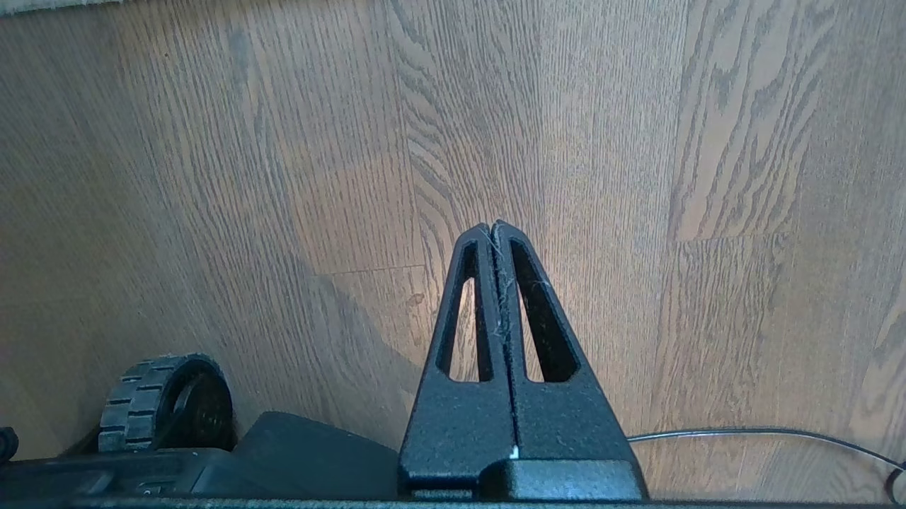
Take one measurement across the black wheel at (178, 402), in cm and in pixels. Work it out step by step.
Real span: about 12.2 cm
Edges: (106, 404), (230, 401)
Span in pixels = sqrt((230 - 106)^2 + (404 - 401)^2) = 124 px
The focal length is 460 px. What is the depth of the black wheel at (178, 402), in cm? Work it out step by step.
Distance from the camera = focal length * real span / span in pixels = 460 * 12.2 / 124 = 45.3 cm
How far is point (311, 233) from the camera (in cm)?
46.5
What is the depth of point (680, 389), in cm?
53.2
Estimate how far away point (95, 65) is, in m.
0.401
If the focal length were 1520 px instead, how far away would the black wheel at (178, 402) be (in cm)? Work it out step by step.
Distance from the camera = focal length * real span / span in pixels = 1520 * 12.2 / 124 = 149.5 cm
